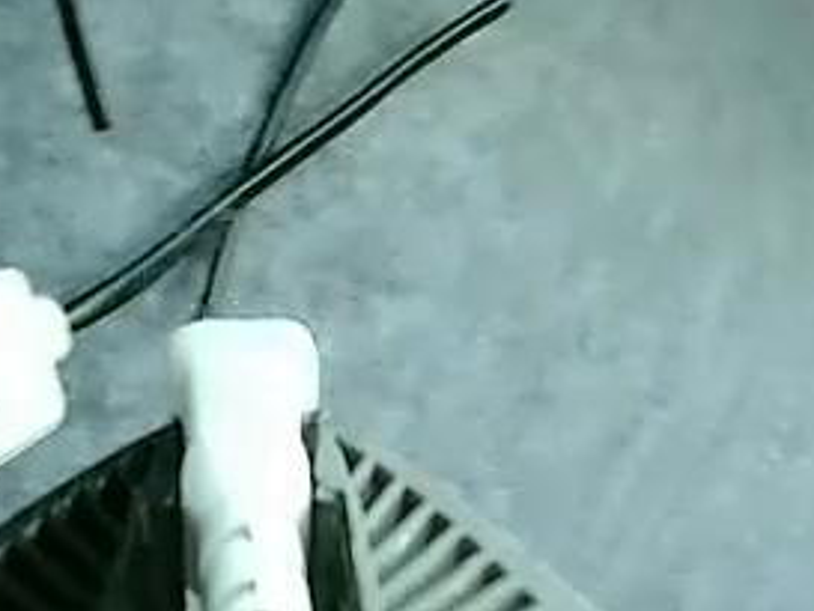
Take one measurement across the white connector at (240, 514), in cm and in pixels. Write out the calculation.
Real size ≈ 1.1 cm
Opposite edges: (186, 514), (308, 514)
Size in pixels = 308 − 186 = 122 px
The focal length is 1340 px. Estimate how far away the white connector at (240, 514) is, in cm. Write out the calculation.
Depth = focal length × real size / size in pixels = 1340 × 1.1 / 122 = 12.1 cm
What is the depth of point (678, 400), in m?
0.38
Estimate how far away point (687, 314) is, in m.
0.38
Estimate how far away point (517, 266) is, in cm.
32.6
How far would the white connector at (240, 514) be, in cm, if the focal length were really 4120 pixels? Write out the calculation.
Depth = focal length × real size / size in pixels = 4120 × 1.1 / 122 = 37.1 cm
